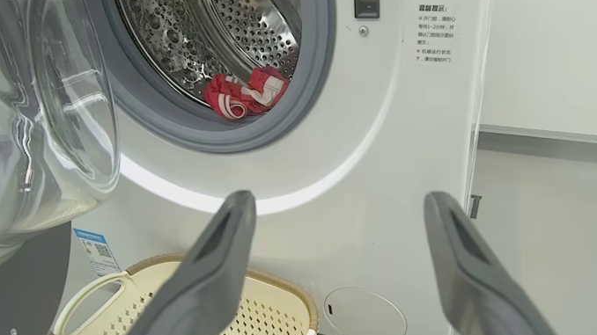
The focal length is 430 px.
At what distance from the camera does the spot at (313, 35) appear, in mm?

That's 405mm.

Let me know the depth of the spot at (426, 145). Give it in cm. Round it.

Its depth is about 40cm.

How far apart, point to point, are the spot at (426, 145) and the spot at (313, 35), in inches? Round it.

It's about 6in.

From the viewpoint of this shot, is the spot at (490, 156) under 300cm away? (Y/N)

Y

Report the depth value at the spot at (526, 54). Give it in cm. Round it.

89cm, roughly.

